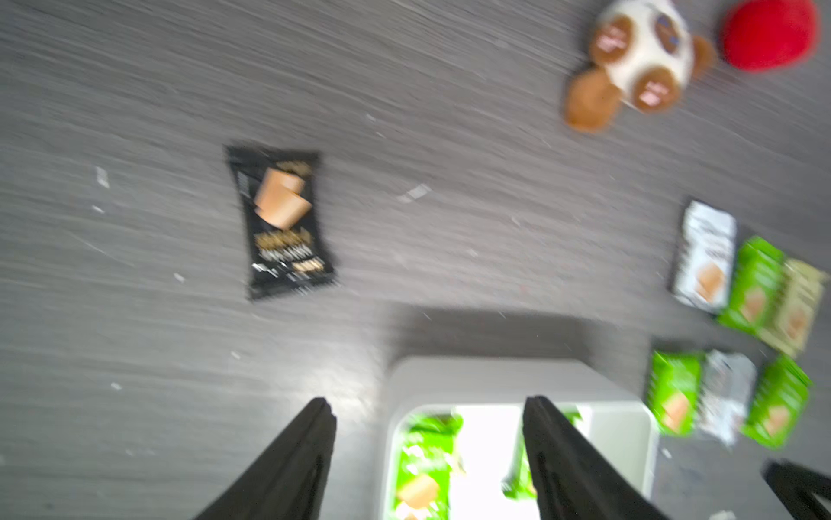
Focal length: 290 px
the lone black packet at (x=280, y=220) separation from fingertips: 14.1 cm
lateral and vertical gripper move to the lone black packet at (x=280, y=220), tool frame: 8.7 cm to the left / 2.3 cm up
